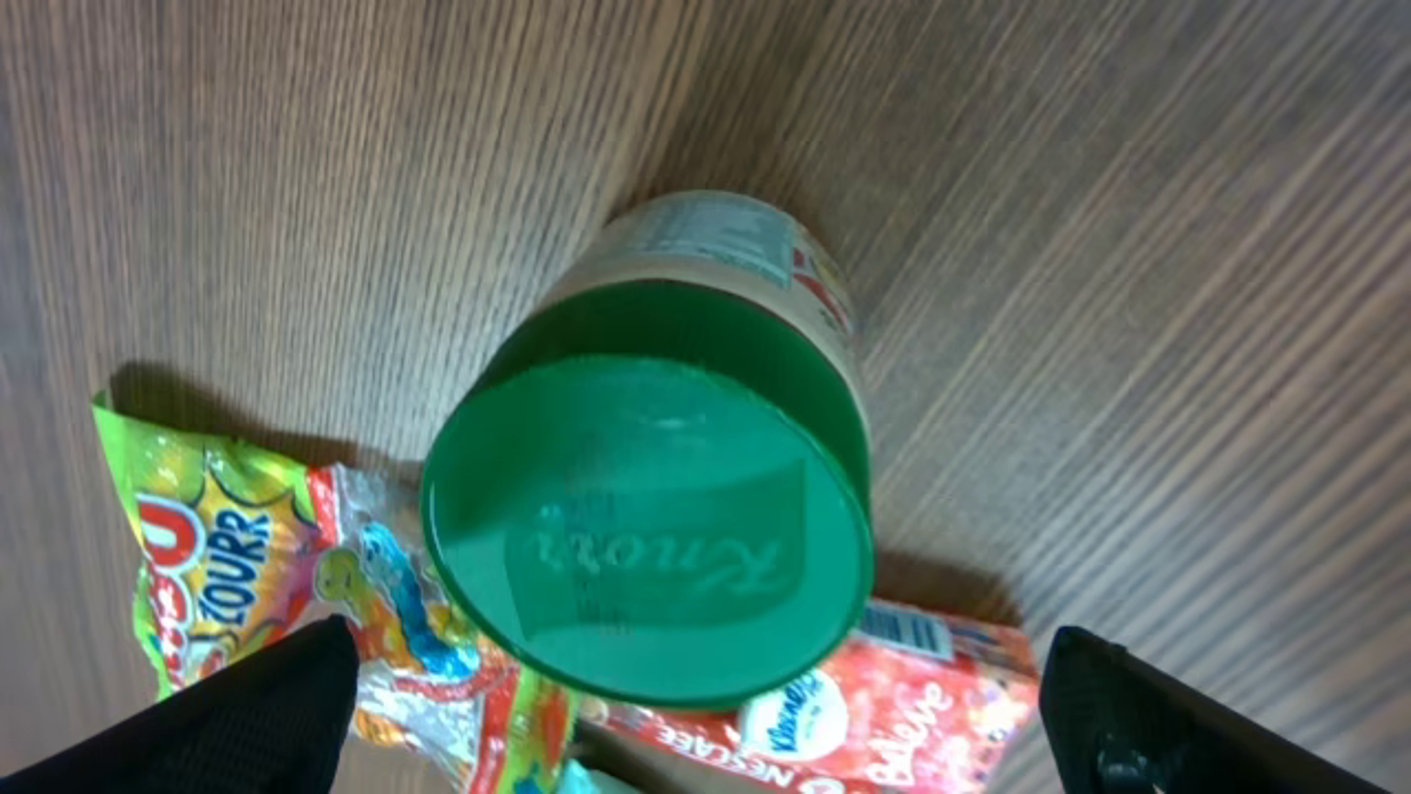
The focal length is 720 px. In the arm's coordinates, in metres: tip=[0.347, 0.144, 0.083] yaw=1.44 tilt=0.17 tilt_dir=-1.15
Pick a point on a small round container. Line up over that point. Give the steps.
Small round container: pixel (644, 486)
Going straight down, the gripper lands at: (707, 606)
Error right in the picture ≈ -0.009 m
Error up in the picture ≈ 0.020 m
Picture right, in the arm's axes = (cos(yaw), sin(yaw)) = (cos(1.44), sin(1.44)) = (0.130, 0.991)
Picture up, in the arm's axes = (-sin(yaw), cos(yaw)) = (-0.991, 0.130)
Move = error right × picture right + error up × picture up = -0.009 × (0.130, 0.991) + 0.020 × (-0.991, 0.130) = (-0.021, -0.006) m
New position = tip + move = (0.347, 0.144) + (-0.021, -0.006) = (0.326, 0.138) m
Length of the move = √((-0.021)² + (-0.006)²) = 0.022 m
Lined up to begin with (within 0.02 m)? 0.022 ≥ 0.02, so no
